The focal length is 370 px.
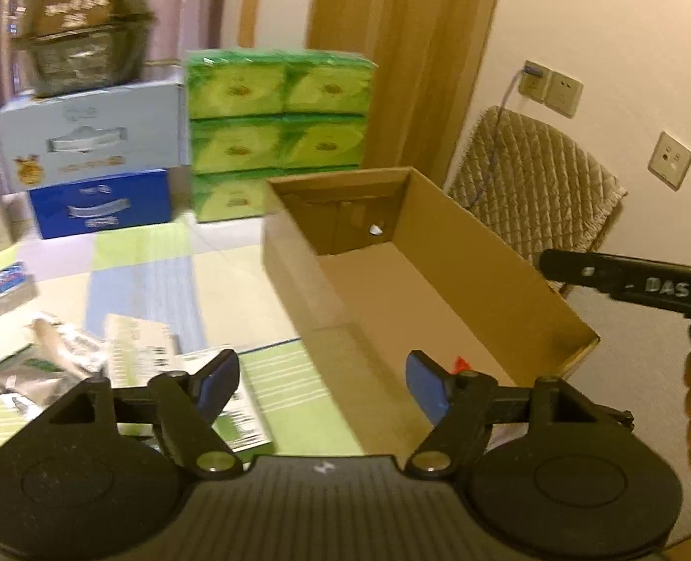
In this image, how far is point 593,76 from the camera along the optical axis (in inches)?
22.70

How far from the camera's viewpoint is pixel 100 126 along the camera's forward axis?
37.2 cm

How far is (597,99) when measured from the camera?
59.2 centimetres

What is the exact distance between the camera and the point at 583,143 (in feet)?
2.16

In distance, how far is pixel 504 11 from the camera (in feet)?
2.29

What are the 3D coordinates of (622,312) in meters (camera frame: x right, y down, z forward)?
(0.635, 0.079, 0.661)

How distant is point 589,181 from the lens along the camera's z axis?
62.3 cm

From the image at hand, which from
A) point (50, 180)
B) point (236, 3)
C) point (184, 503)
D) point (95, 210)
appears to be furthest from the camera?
point (236, 3)

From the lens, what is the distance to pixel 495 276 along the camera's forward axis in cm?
40.8

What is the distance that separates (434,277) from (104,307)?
44.1cm

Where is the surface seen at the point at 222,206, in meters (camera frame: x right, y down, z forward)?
(-0.185, -0.112, 0.526)

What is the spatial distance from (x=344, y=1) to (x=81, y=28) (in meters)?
0.50

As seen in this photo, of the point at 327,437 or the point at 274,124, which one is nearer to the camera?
the point at 327,437

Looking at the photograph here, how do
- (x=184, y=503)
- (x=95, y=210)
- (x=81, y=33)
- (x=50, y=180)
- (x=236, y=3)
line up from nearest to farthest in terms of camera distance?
(x=184, y=503) < (x=81, y=33) < (x=50, y=180) < (x=95, y=210) < (x=236, y=3)

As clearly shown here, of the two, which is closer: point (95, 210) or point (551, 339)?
point (551, 339)

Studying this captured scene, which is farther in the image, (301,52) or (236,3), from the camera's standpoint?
(236,3)

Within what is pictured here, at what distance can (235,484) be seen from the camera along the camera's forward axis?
0.05m

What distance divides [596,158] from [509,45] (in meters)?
0.37

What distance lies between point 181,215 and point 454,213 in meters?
0.41

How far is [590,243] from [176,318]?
0.76 m

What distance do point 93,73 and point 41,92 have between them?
0.286 feet

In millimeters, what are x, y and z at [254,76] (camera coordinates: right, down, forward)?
(-117, -267, 417)

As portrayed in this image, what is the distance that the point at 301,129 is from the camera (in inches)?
19.45
